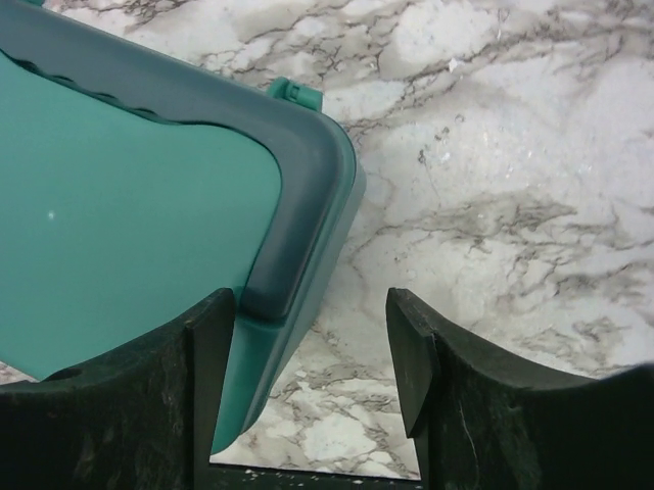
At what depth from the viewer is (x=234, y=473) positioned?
0.338 metres

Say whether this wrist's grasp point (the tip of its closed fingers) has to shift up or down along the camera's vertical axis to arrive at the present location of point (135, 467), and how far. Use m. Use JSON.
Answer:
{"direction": "down", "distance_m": 0.021}

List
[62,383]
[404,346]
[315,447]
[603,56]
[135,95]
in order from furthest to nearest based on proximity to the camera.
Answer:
[315,447], [603,56], [135,95], [404,346], [62,383]

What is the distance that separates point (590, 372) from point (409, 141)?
0.681ft

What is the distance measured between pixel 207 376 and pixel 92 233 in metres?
0.091

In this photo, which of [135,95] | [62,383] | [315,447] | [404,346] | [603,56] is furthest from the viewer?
[315,447]

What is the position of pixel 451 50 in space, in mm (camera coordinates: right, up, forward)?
(84, 135, 274)

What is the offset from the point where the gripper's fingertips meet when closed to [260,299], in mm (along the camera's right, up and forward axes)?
(-19, -2, 3)

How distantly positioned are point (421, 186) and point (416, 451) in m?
0.213

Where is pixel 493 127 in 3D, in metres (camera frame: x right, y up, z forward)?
(0.113, 0.082, 0.275)

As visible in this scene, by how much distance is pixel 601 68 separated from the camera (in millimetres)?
260

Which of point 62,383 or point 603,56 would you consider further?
point 603,56

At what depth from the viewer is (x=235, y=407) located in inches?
6.31

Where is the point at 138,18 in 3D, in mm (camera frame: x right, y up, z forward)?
(-148, 177, 308)

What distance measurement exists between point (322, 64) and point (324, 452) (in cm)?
29.9

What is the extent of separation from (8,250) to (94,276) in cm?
4.2

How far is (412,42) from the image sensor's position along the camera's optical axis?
0.910 feet

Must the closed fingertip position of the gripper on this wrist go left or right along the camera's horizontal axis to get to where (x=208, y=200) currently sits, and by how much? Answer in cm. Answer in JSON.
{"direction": "left", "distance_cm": 3.8}

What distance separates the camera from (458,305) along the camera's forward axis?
292 millimetres

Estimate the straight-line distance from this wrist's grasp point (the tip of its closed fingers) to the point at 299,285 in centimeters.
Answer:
0.6

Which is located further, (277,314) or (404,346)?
(277,314)

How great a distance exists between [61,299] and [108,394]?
0.131 meters

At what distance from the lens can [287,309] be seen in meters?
0.153

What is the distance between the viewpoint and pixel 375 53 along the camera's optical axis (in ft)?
0.926

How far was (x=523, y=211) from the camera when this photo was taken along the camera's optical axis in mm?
277

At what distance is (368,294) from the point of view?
0.302 m
